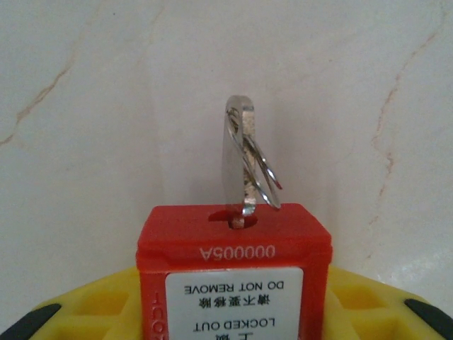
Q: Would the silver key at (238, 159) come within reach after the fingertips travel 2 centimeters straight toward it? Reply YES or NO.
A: NO
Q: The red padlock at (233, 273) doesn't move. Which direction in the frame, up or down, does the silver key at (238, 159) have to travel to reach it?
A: Down
